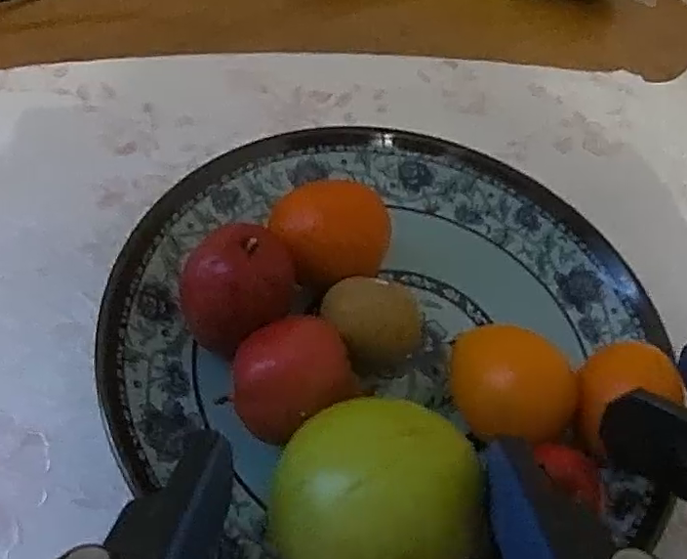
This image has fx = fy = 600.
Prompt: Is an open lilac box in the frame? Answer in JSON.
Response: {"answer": false}

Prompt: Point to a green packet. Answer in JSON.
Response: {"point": null}

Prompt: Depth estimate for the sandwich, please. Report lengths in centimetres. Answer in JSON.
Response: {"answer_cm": null}

Prompt: Distance of the spot at pixel x=624, y=520 from the lens? Report lengths in centimetres. Answer in JSON.
Response: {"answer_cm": 14.4}

Prompt: Is the spot at pixel x=479, y=394 or is the big green apple the farther one from the camera? Answer in JSON.
Response: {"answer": "spot at pixel x=479, y=394"}

Prompt: What's the distance from my viewpoint to the spot at pixel x=2, y=542? Report lengths in centimetres. Answer in JSON.
Response: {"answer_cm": 12.3}

